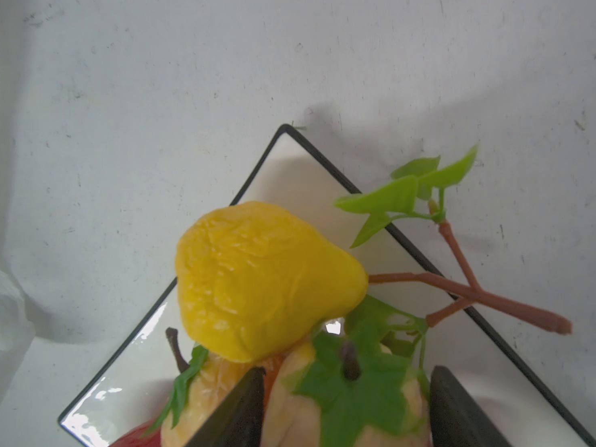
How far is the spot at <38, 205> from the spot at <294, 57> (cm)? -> roughly 20.3 centimeters
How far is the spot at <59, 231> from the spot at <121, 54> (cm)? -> roughly 12.0 centimeters
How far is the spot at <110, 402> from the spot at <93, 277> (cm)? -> roughly 7.7 centimeters
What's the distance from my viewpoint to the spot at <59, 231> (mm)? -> roughly 202 millimeters
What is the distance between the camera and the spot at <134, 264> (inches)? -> roughly 7.2 inches
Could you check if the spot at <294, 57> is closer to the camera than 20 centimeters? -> yes
